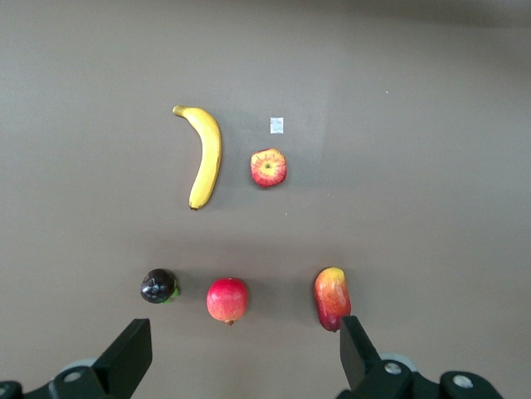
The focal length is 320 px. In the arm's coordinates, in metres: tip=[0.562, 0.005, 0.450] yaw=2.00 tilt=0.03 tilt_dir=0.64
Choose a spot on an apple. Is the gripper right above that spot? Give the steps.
Apple: pixel (268, 162)
Going straight down, the gripper lands at: (261, 208)
Error right in the image ≈ 0.014 m
Error up in the image ≈ 0.087 m
Image right, in the arm's axes = (cos(yaw), sin(yaw)) = (cos(2.00), sin(2.00)) = (-0.416, 0.909)
Image up, in the arm's axes = (-sin(yaw), cos(yaw)) = (-0.909, -0.416)
Move = error right · image right + error up · image up = 0.014 · (-0.416, 0.909) + 0.087 · (-0.909, -0.416) = (-0.085, -0.023) m
Target = tip + move = (0.562, 0.005) + (-0.085, -0.023) = (0.477, -0.018) m
Distance to move = √((-0.085)² + (-0.023)²) = 0.088 m
Lined up (within 0.02 m)? 0.088 ≥ 0.02, so no
